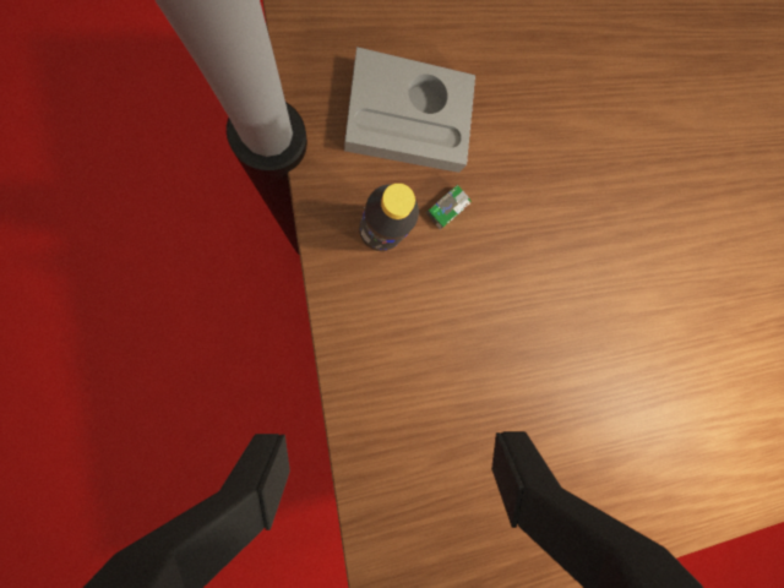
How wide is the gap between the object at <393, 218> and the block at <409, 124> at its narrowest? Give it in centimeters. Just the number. 6
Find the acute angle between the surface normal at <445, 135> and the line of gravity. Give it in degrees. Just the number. 1
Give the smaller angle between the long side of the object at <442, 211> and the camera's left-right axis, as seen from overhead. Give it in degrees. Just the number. 43
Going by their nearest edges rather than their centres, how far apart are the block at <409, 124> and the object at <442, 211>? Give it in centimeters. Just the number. 2
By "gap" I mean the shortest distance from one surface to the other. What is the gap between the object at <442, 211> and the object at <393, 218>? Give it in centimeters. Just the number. 4
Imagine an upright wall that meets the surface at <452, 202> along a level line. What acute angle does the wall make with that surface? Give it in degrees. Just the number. 90
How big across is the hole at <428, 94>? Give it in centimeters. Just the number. 5
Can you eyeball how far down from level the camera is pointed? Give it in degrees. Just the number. 80
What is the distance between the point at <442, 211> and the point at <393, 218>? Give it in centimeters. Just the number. 13
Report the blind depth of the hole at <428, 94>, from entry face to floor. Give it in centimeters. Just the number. 2
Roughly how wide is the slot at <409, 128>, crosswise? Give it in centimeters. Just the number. 3
